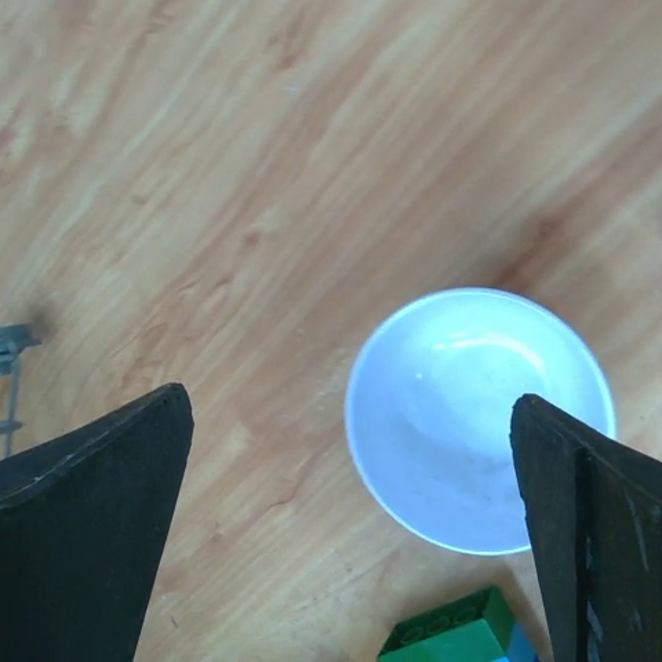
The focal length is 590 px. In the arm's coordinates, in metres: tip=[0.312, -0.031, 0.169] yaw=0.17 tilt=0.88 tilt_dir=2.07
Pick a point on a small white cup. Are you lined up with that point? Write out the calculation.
Small white cup: at (473, 348)
Going straight down, the gripper lands at: (466, 349)
Error right in the picture ≈ 0.003 m
Error up in the picture ≈ 0.000 m
Picture right, in the arm's axes = (cos(yaw), sin(yaw)) = (cos(0.17), sin(0.17)) = (0.986, 0.169)
Picture up, in the arm's axes = (-sin(yaw), cos(yaw)) = (-0.169, 0.986)
Move = error right × picture right + error up × picture up = 0.003 × (0.986, 0.169) + 0.000 × (-0.169, 0.986) = (0.003, 0.001) m
Goal = tip + move = (0.312, -0.031) + (0.003, 0.001) = (0.315, -0.030) m
Distance to move = √(0.003² + 0.001²) = 0.003 m
Lined up (within 0.02 m)? 0.003 < 0.02, so yes
